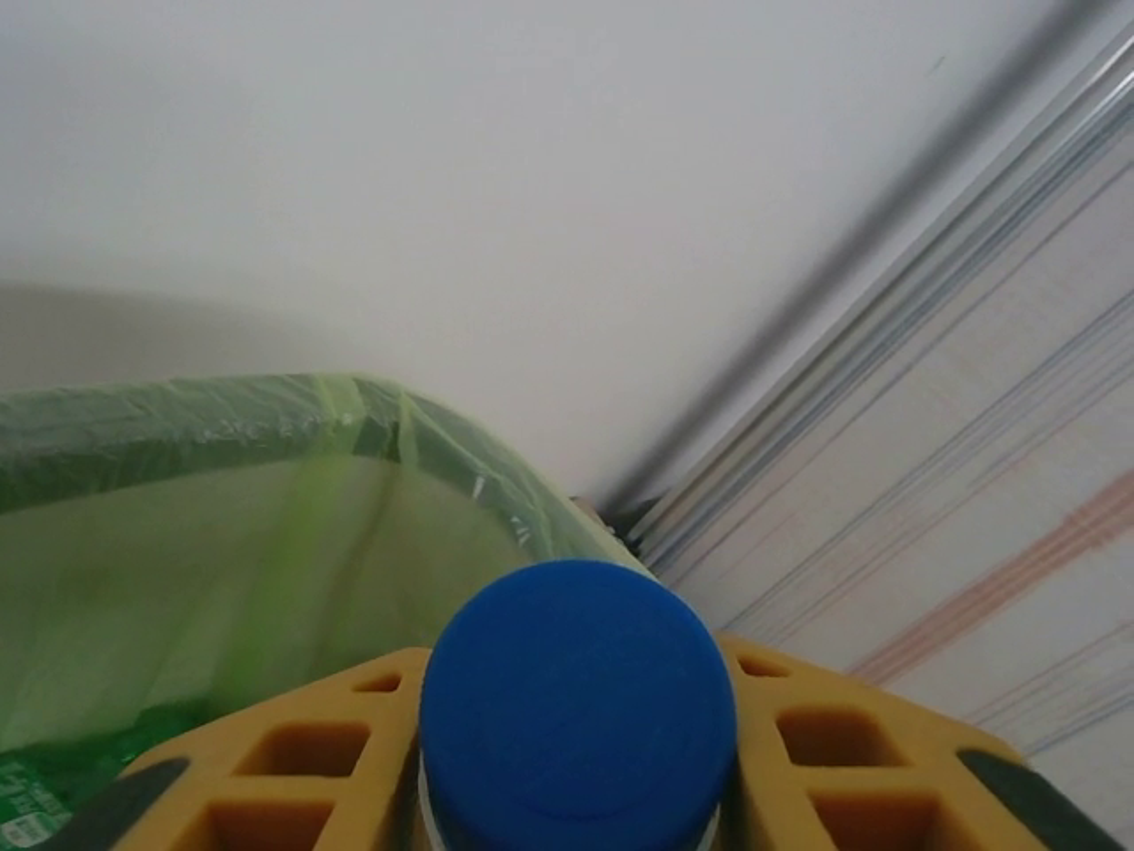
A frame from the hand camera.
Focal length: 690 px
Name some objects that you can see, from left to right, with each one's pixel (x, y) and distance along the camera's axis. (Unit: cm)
1. green plastic wrapper: [176, 555], 20.0 cm
2. striped curtain: [938, 511], 63.5 cm

